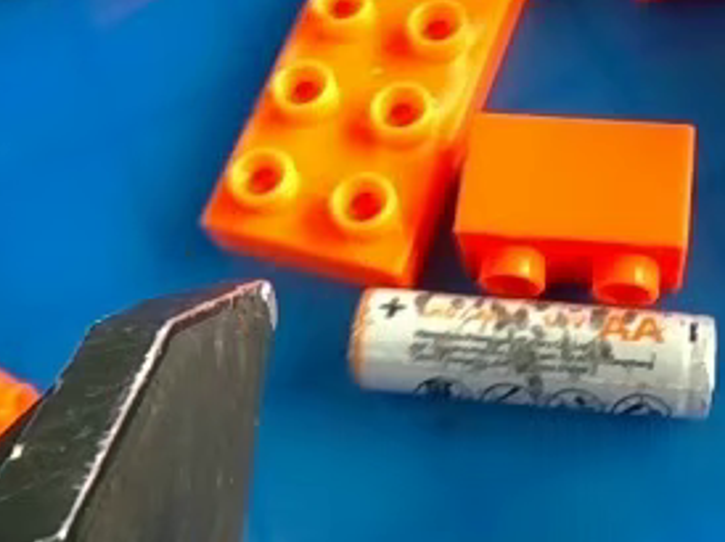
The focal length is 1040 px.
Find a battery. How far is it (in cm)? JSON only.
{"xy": [586, 358], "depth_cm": 12.6}
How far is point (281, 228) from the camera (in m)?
0.14
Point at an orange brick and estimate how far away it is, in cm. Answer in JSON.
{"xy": [337, 178], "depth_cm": 14.2}
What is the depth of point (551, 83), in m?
0.16
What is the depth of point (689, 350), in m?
0.12
